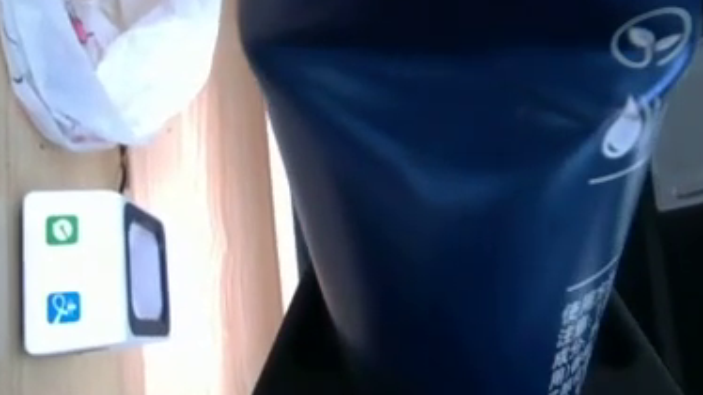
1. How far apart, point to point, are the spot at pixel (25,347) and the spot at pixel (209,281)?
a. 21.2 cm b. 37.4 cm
b.
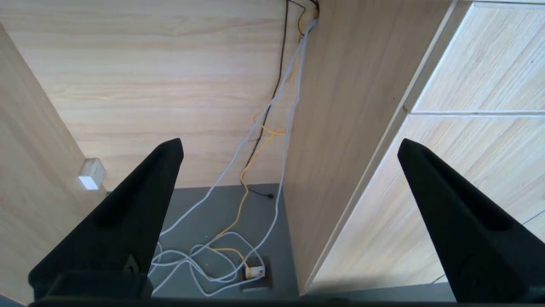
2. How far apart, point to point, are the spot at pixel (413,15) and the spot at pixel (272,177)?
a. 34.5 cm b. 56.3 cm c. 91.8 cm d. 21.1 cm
c.
